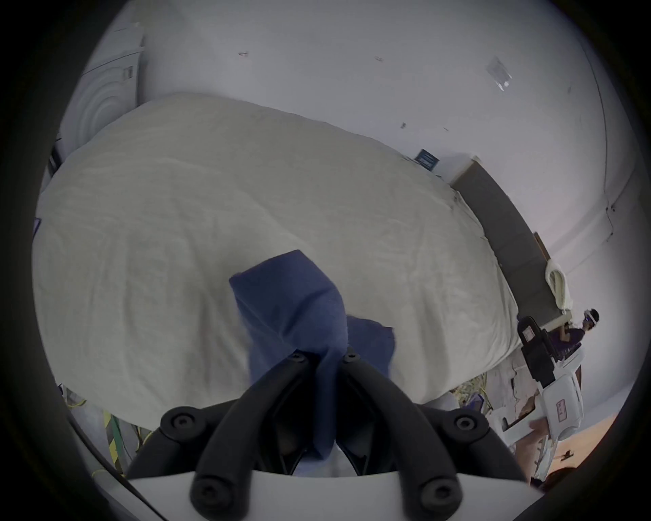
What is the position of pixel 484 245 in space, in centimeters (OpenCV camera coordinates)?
(86.0, -8.4, 81.0)

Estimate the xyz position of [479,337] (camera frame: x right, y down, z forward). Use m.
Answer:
(0.507, 0.252, 0.468)

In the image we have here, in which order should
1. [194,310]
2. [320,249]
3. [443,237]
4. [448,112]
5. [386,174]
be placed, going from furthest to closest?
[448,112] > [386,174] > [443,237] > [320,249] > [194,310]

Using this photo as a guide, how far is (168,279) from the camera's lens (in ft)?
0.737

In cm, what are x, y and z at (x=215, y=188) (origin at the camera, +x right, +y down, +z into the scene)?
(-23.1, -15.2, 33.8)

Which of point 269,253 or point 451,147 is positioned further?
point 451,147

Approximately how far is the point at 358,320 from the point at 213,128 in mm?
682

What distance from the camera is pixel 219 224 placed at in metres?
0.307

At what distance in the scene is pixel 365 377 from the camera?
0.243 ft

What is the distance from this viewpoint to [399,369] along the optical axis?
1.024 feet

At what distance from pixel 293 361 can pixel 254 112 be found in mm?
923

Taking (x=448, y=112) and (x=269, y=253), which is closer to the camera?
(x=269, y=253)

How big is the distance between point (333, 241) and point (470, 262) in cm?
63.8

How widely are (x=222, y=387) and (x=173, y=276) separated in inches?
6.90

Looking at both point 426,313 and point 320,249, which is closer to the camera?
point 320,249

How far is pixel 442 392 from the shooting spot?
319 mm

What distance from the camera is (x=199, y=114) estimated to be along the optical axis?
1.531 ft

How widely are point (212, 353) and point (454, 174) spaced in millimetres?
1653

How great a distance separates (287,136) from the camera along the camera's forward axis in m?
0.584

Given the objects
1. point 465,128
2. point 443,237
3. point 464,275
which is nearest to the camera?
point 464,275

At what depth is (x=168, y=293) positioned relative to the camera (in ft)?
0.708

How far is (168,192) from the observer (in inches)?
11.20

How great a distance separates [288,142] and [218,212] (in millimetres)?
396
